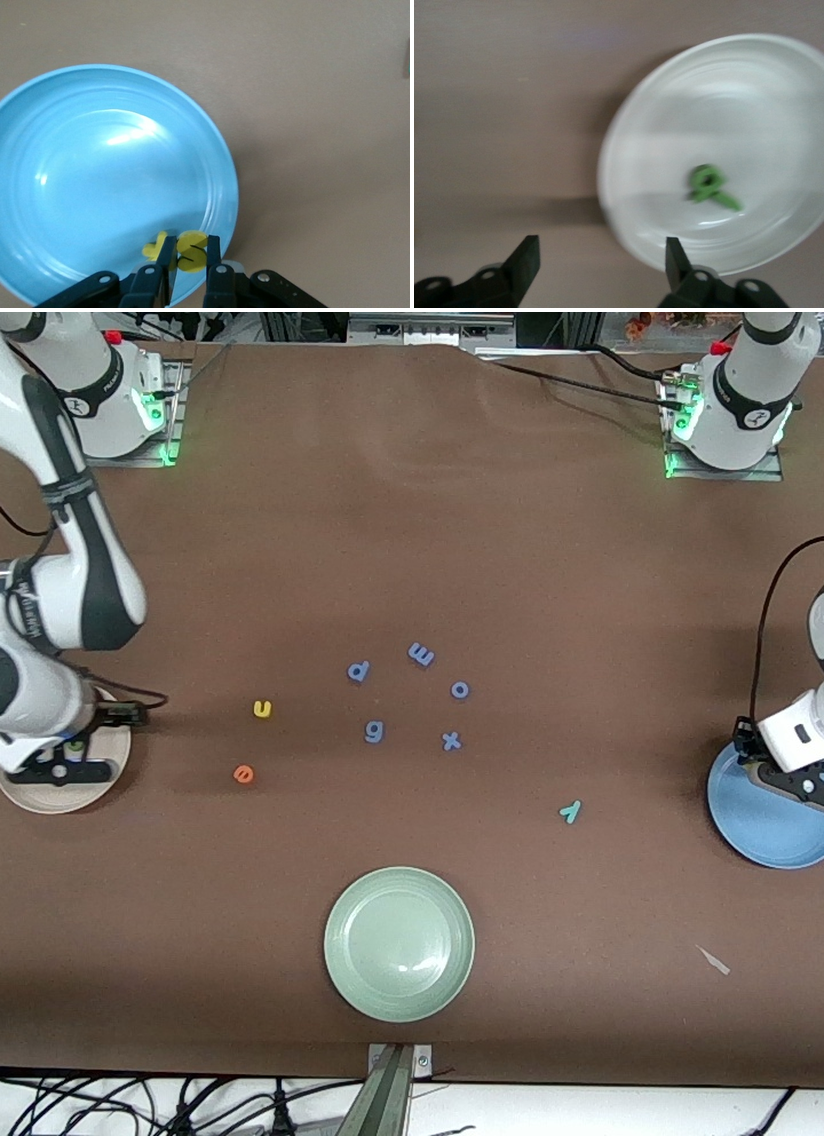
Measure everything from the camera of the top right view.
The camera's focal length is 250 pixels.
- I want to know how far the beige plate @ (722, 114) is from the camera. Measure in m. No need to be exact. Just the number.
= 0.19
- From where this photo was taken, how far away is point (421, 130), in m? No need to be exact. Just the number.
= 0.18
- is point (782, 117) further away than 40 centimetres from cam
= No.
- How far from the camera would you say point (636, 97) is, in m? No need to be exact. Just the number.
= 0.17
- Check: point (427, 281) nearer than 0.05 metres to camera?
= No.
